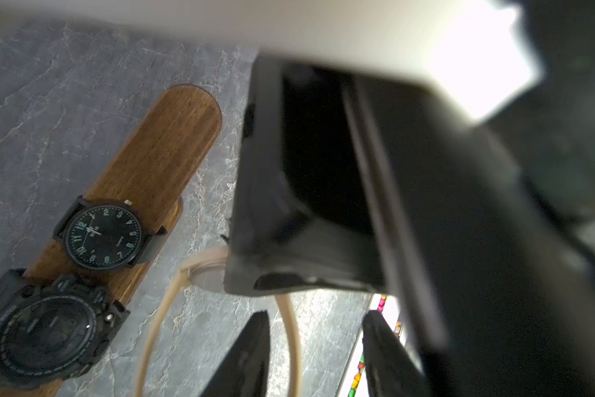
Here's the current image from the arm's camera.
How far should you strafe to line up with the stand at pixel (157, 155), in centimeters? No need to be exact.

left: 11 centimeters

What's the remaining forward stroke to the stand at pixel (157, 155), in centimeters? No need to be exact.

roughly 12 centimeters

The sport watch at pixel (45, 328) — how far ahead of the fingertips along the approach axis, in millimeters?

roughly 33 millimeters

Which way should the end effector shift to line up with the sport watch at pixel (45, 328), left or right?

left

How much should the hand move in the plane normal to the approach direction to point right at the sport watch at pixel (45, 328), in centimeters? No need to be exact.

left: 14 centimeters; down: 5 centimeters

